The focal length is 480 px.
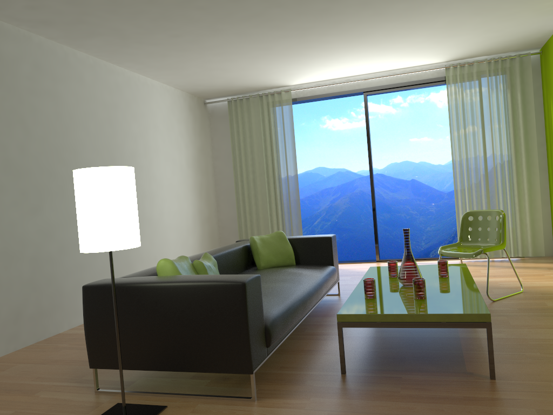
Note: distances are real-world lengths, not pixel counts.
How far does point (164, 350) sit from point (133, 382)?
47cm

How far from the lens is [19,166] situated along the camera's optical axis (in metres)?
3.93

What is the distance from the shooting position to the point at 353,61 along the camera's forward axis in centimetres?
593

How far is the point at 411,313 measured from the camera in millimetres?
2614

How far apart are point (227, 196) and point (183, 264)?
4.42 meters

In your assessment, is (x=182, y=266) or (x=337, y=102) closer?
(x=182, y=266)

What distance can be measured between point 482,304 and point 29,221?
3.49 m

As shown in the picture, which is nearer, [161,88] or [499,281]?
[499,281]

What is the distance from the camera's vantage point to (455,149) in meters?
6.34

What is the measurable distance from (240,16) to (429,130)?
9274 millimetres

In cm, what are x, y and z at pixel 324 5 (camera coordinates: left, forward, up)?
(-41, 408, 172)

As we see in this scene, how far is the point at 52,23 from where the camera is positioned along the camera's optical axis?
3996 millimetres

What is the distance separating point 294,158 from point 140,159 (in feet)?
7.61

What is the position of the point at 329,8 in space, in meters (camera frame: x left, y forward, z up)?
(-0.46, 4.15, 1.73)

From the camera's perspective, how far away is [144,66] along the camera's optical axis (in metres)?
5.40

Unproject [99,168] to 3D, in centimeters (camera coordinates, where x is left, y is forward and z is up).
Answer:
(82, 223, 18)

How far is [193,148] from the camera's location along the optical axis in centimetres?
692

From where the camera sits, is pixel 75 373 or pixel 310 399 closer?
pixel 310 399

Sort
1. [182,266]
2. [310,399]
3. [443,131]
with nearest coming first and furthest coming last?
[310,399], [182,266], [443,131]

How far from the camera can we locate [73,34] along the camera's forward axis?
4.28 m

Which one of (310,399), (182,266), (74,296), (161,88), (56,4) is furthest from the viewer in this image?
(161,88)

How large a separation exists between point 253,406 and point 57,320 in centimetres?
256

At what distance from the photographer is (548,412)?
210cm
